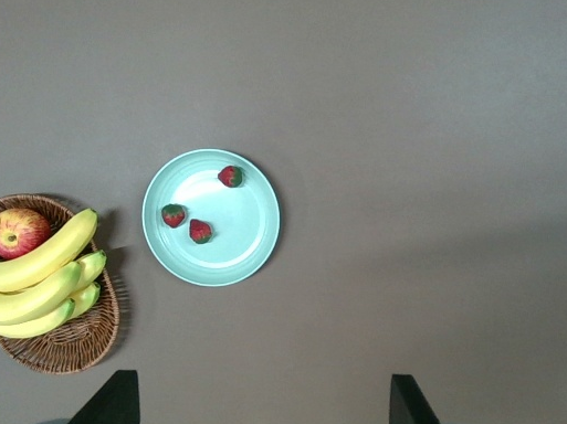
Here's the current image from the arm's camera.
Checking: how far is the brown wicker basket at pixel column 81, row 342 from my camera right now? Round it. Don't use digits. Sixty-seven centimetres
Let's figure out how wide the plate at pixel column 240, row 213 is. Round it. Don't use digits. Twenty centimetres
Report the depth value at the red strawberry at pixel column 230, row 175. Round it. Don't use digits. Fifty-nine centimetres
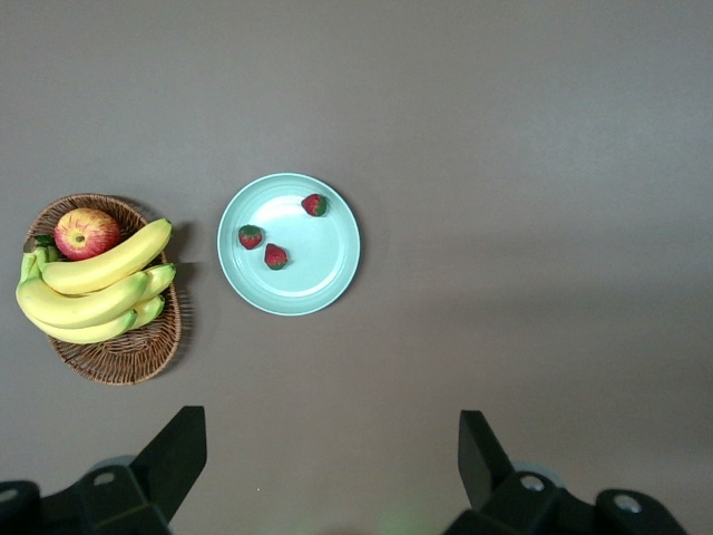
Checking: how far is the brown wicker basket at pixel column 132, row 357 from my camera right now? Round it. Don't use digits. Sixty-five centimetres
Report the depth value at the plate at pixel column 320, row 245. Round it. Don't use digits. Sixty-two centimetres
